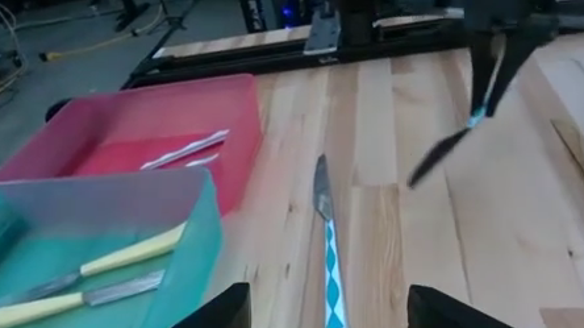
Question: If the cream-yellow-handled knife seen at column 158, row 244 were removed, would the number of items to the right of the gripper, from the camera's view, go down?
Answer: no

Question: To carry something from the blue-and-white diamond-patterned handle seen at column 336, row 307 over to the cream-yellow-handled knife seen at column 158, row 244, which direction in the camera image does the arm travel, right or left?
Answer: left

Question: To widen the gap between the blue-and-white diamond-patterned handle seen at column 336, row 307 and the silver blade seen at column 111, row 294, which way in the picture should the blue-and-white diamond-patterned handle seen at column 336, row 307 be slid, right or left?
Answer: right

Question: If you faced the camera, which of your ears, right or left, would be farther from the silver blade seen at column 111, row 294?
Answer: left

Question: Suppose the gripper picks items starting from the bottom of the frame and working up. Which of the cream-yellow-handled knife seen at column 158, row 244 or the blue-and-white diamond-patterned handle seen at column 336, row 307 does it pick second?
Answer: the cream-yellow-handled knife

